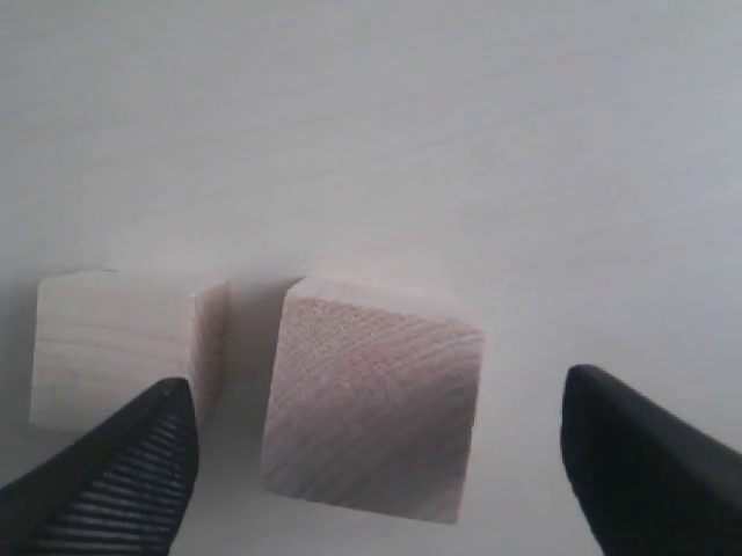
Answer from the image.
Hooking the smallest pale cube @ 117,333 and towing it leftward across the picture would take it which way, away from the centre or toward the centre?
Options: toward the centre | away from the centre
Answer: away from the centre
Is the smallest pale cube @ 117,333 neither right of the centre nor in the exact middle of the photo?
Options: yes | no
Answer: yes
